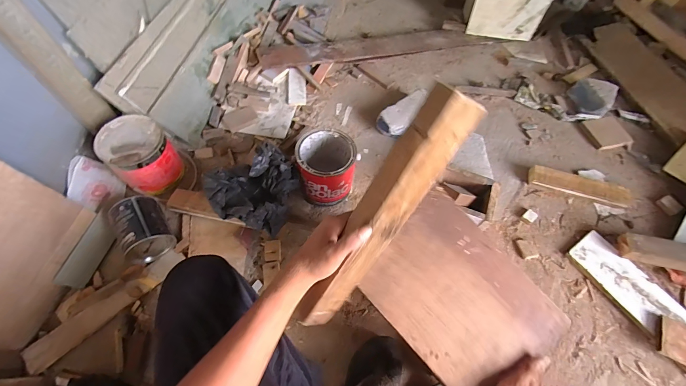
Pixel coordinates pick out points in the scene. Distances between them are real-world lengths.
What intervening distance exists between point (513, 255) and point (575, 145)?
497mm

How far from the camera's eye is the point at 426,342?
0.49 m

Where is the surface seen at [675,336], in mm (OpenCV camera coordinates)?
(762, 329, 712)

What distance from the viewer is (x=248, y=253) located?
0.80 metres

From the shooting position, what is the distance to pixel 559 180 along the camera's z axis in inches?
35.83

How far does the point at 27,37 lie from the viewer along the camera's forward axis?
25.04 inches

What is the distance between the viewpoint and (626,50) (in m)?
1.20

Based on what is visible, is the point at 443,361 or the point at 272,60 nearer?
the point at 443,361

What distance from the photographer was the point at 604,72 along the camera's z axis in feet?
3.94

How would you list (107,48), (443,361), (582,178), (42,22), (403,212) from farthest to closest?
(582,178), (107,48), (42,22), (443,361), (403,212)

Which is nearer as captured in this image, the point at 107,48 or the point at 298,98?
the point at 107,48

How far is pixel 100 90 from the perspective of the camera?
30.18 inches

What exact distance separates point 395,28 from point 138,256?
47.89 inches

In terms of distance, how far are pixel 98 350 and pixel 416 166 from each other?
0.78 meters

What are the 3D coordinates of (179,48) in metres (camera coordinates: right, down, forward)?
(-0.500, -0.442, 0.949)

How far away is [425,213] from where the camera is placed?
542 millimetres

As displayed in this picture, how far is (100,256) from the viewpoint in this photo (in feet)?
2.52

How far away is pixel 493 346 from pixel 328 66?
1006 mm

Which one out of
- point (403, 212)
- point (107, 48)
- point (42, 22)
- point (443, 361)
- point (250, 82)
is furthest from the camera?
point (250, 82)

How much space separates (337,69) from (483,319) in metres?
0.96

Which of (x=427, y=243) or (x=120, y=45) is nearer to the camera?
(x=427, y=243)

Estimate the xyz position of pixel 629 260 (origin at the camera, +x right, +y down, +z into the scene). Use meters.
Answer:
(0.732, 0.173, 0.796)

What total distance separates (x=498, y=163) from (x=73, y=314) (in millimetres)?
1178
